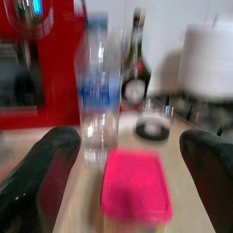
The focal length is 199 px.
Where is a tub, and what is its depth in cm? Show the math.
Pixel: (136, 191)
Edge pixels: (101, 190), (168, 190)
Apparent span = 168 − 101 = 67 px
Physical span ≈ 6.4 cm
Distance from the camera = focal length × physical span ÷ apparent span = 199 × 6.4 ÷ 67 = 19.0 cm
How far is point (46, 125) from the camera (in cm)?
40.4
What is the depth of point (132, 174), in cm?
20.7
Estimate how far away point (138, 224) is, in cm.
16.3
